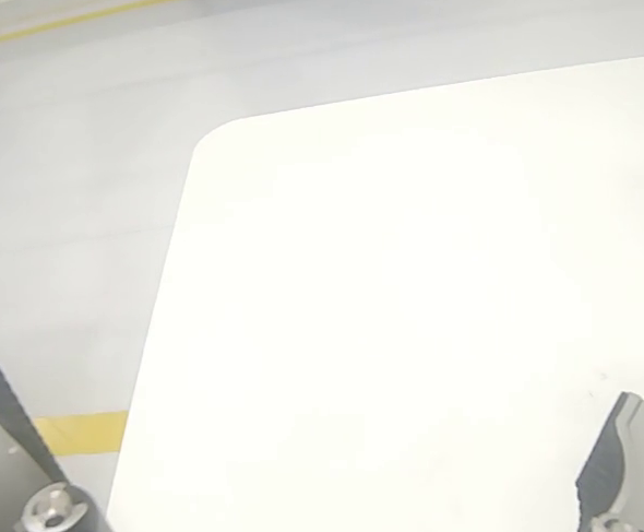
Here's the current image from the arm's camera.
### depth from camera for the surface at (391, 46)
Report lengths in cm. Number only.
216.8

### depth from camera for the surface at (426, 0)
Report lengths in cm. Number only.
238.8

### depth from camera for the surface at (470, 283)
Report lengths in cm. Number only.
36.8

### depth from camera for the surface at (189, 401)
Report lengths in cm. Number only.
34.3

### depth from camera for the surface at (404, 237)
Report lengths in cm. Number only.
41.4

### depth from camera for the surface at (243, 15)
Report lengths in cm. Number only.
264.6

